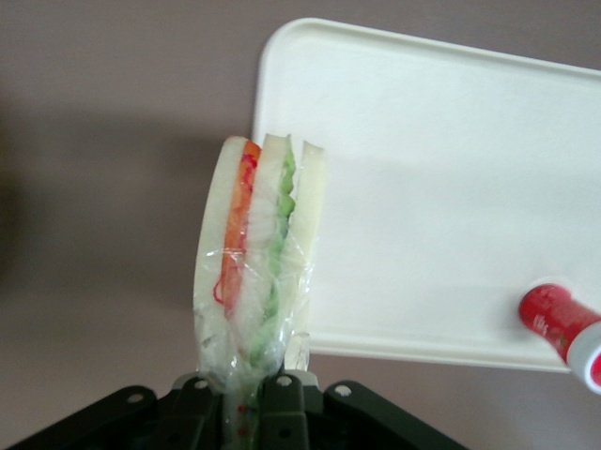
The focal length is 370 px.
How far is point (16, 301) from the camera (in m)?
0.31
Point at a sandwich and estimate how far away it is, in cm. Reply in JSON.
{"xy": [258, 254], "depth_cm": 14.3}
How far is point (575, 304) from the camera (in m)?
0.31
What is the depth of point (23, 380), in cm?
33.6
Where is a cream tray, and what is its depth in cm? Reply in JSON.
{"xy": [441, 187], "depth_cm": 30.2}
